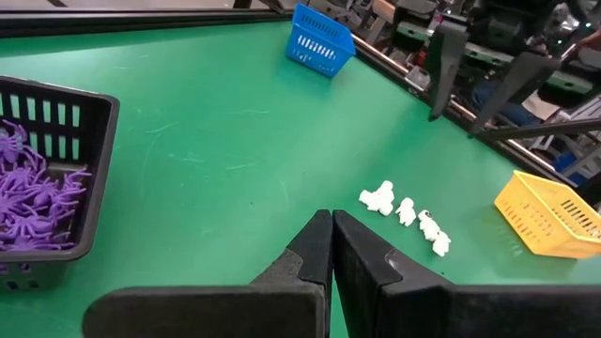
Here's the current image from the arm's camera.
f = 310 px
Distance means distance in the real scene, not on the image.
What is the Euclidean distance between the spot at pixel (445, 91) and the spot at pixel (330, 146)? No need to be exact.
Around 146 mm, point to point.

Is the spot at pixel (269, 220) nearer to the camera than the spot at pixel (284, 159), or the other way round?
Pretty sure it's the spot at pixel (269, 220).

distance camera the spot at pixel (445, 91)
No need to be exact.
It's 267 mm away.

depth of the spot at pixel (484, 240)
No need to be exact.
Close to 371 mm.

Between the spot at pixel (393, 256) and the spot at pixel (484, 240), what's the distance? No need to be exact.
Just about 368 mm.

